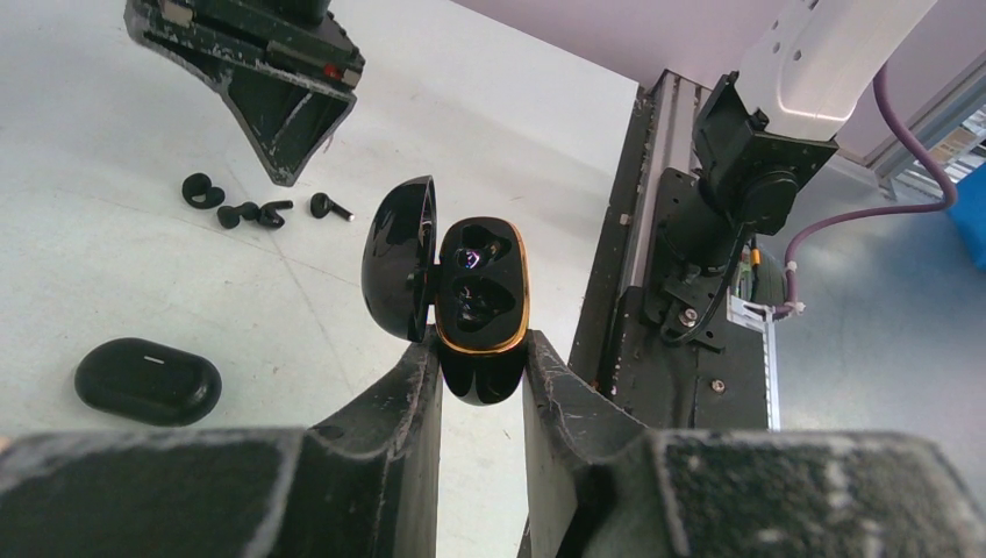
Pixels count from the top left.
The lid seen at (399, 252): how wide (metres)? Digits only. 0.016
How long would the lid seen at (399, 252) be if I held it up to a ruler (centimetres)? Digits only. 3.8
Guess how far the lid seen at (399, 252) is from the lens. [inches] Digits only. 4.5
